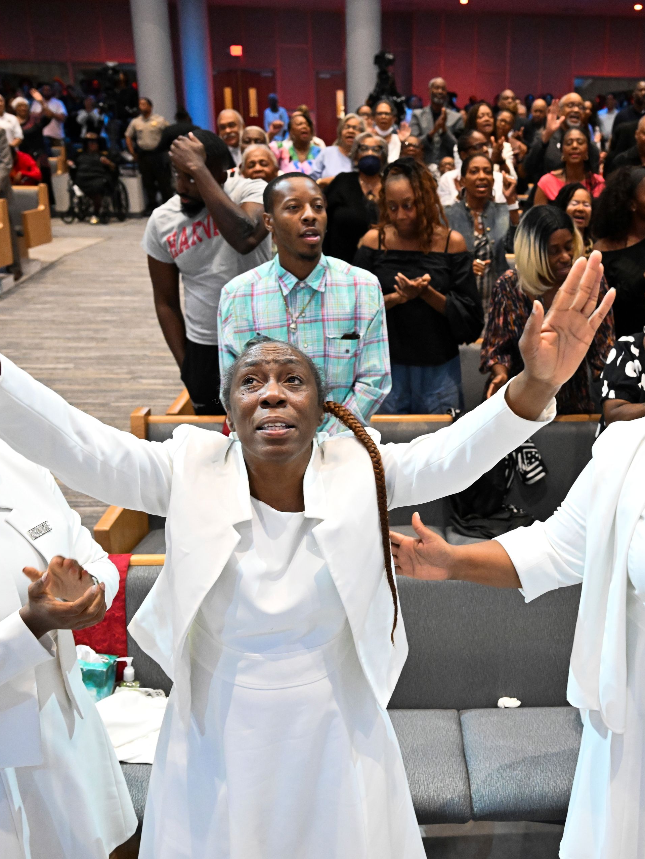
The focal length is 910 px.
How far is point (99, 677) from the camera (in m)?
2.760
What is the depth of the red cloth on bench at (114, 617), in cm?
285.2
